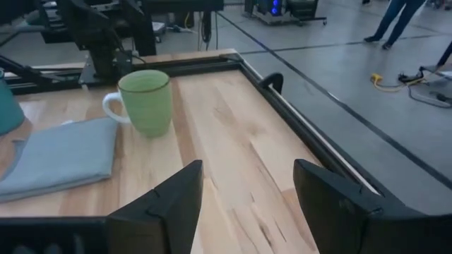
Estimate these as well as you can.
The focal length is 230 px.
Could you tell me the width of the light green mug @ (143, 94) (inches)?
3.9 in
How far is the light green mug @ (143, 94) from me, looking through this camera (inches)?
14.4 in
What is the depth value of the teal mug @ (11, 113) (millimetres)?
437 mm
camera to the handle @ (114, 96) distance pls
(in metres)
0.393 m
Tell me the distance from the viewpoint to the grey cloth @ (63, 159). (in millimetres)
360 mm
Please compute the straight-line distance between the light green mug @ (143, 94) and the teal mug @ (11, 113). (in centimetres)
29.1 cm
